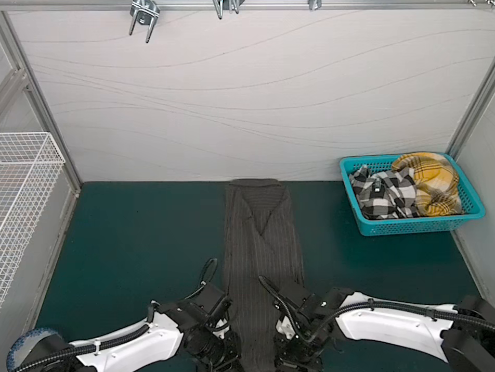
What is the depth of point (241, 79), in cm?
99.4
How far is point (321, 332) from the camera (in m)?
0.634
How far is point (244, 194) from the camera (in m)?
1.191
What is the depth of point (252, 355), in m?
0.876
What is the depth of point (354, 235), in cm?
111.9
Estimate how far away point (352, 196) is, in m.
1.077
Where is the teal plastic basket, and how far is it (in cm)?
(472, 208), 106.7 cm
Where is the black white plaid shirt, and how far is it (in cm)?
(381, 195), 108.2 cm
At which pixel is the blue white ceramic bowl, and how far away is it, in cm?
(29, 337), 86.2 cm
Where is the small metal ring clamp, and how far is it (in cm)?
(315, 0), 80.3 cm
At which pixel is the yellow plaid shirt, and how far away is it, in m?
(438, 190), 1.082 m
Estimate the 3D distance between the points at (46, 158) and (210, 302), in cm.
43.3
